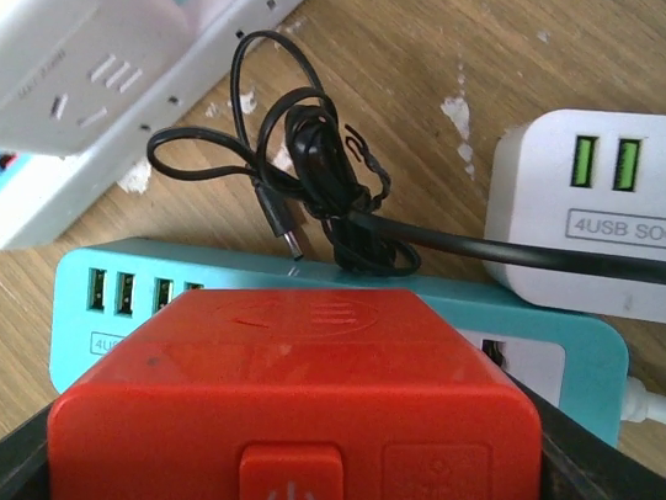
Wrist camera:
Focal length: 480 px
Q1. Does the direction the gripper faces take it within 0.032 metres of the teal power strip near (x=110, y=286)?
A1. nope

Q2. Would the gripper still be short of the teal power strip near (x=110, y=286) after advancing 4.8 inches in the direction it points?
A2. nope

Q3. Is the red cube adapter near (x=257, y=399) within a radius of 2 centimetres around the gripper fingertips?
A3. nope

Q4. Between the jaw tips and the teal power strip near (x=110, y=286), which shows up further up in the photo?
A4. the teal power strip near (x=110, y=286)

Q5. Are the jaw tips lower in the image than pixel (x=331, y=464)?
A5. nope

